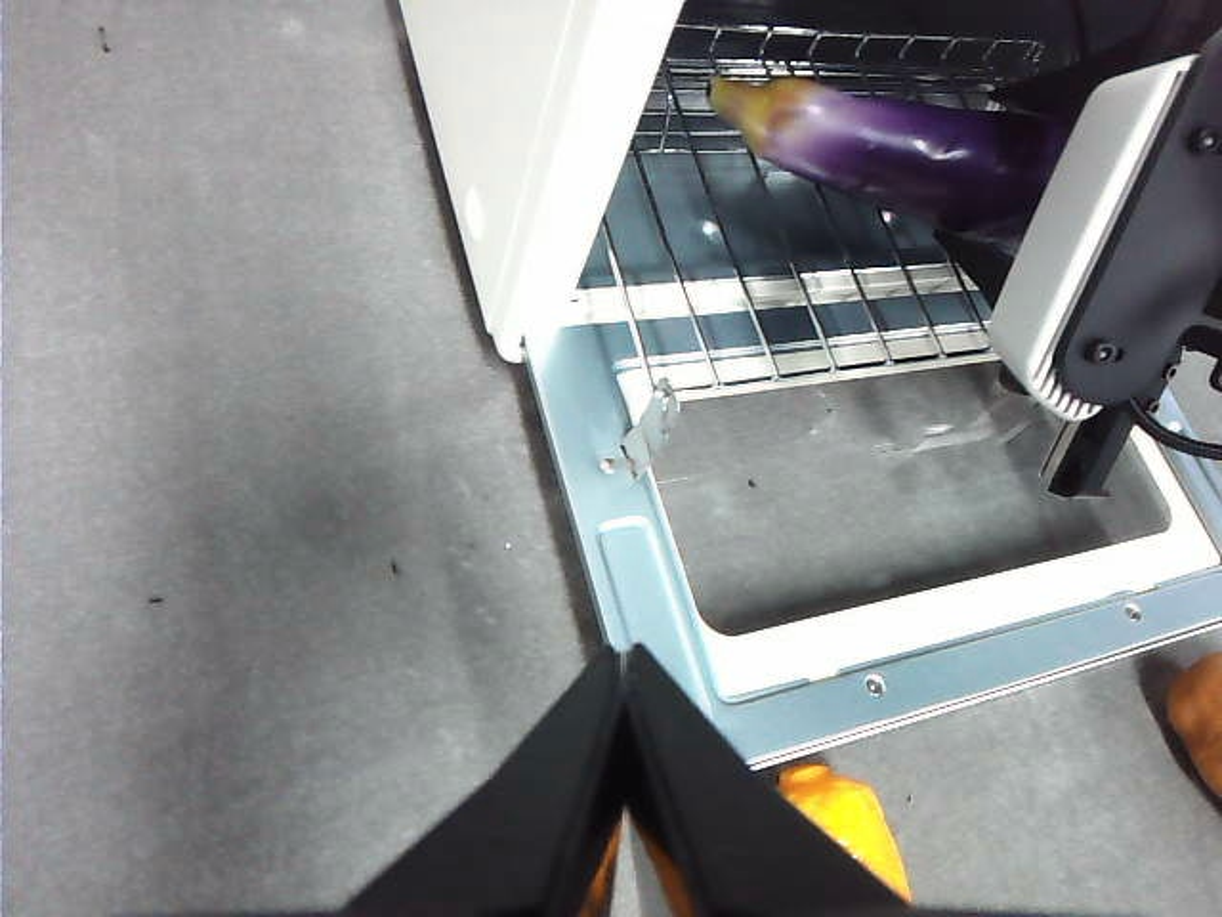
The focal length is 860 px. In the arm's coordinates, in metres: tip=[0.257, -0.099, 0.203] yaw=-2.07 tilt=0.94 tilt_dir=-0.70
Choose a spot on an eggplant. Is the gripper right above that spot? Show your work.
Eggplant: pixel (898, 144)
Spot straight below the gripper: (484, 852)
Gap right in the picture ≈ 0.096 m
Gap up in the picture ≈ 0.182 m
Picture right, in the arm's axes = (cos(yaw), sin(yaw)) = (cos(-2.07), sin(-2.07)) = (-0.479, -0.878)
Picture up, in the arm's axes = (-sin(yaw), cos(yaw)) = (0.878, -0.479)
Move = gap right × picture right + gap up × picture up = 0.096 × (-0.479, -0.878) + 0.182 × (0.878, -0.479) = (0.114, -0.171) m
Target = tip + move = (0.257, -0.099) + (0.114, -0.171) = (0.371, -0.270) m
Distance to move = √(0.114² + (-0.171)²) = 0.206 m
Lined up (within 0.02 m)? 0.206 ≥ 0.02, so no
